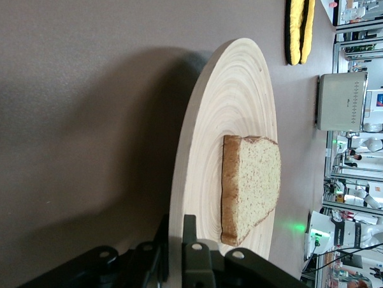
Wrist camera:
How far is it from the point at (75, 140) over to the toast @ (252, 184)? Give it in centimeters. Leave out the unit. 19.9
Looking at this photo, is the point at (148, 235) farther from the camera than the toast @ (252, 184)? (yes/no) no
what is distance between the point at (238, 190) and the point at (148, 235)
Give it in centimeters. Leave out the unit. 10.0
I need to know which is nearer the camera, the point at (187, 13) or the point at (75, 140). point at (75, 140)
